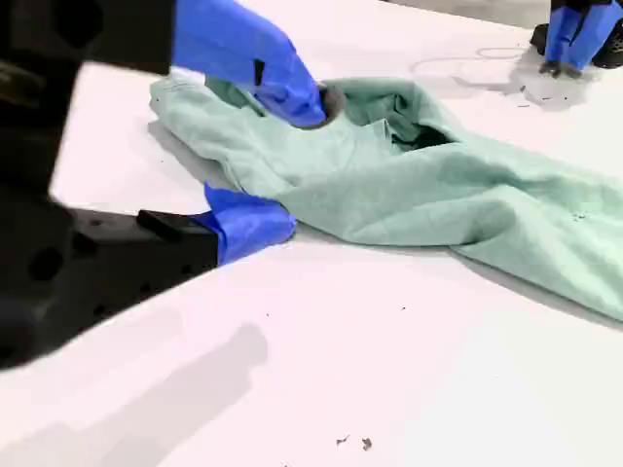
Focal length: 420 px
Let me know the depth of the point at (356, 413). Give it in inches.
5.0 inches

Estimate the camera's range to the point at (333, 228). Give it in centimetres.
18.6 centimetres

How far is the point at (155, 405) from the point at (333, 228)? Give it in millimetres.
98 millimetres

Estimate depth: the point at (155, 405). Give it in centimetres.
12.6 centimetres

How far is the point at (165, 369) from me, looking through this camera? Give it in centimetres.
13.5 centimetres

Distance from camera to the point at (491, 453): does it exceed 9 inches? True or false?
false

